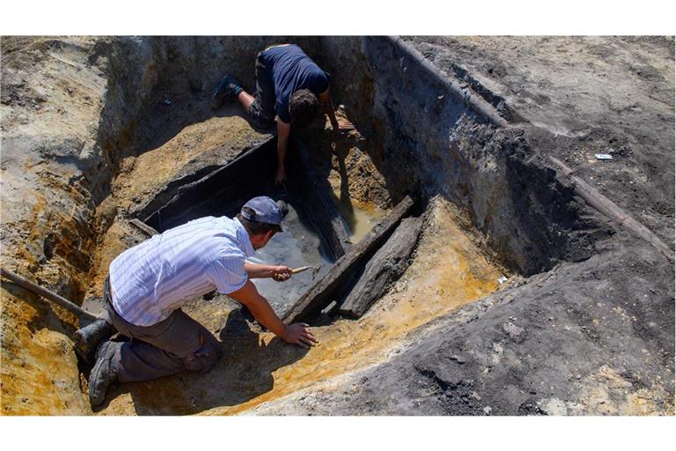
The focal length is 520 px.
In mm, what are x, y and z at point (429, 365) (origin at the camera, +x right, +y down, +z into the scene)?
(554, 846, 3154)

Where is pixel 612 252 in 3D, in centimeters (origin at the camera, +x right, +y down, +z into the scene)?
(193, 19, 369)

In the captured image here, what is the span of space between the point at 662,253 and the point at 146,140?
227 inches

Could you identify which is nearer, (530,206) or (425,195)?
(530,206)

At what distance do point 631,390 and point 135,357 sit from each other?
3357mm

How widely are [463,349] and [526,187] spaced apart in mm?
1793

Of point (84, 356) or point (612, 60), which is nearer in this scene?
point (84, 356)

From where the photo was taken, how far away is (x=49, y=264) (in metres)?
4.47

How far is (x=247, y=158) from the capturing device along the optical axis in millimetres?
6391

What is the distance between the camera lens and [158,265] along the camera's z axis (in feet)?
11.8

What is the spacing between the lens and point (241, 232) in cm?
372

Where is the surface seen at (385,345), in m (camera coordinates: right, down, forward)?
(0.35, 0.89, 3.87)

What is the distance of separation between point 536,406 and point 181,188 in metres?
4.45

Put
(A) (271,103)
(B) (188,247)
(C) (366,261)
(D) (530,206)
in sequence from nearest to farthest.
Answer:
(B) (188,247) → (D) (530,206) → (C) (366,261) → (A) (271,103)

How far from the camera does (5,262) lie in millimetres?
4098

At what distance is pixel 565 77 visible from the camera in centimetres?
529

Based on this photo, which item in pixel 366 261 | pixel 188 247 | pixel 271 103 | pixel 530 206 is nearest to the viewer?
pixel 188 247

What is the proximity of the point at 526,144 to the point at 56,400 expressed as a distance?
4051 mm

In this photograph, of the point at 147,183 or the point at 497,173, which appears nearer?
the point at 497,173

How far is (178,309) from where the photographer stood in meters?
4.01

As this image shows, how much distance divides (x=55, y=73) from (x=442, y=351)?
5250mm

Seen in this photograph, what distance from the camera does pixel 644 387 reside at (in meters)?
2.97

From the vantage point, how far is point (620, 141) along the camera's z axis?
4.43 metres
